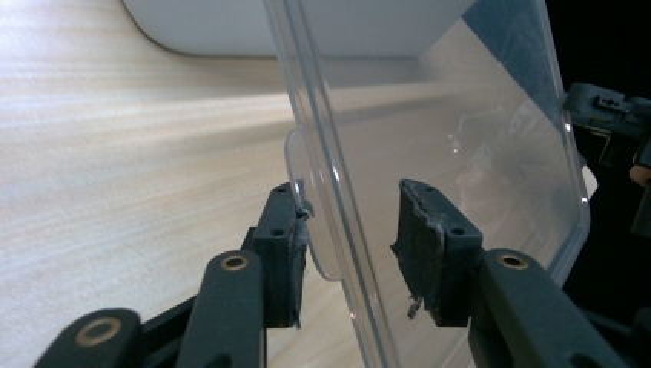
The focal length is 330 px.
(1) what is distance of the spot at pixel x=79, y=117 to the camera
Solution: roughly 5.7 inches
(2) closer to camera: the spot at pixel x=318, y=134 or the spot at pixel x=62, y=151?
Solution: the spot at pixel x=318, y=134
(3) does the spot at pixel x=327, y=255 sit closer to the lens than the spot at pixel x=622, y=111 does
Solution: yes
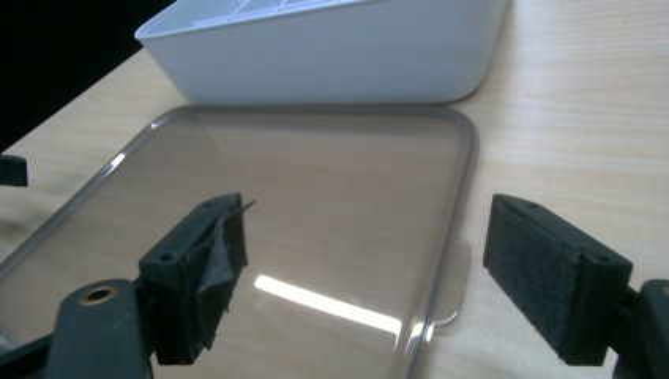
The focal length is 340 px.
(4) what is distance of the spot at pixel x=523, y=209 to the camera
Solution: roughly 3.3 inches
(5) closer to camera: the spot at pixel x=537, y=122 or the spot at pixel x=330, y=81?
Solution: the spot at pixel x=537, y=122
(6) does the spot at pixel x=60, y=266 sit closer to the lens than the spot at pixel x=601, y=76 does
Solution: no
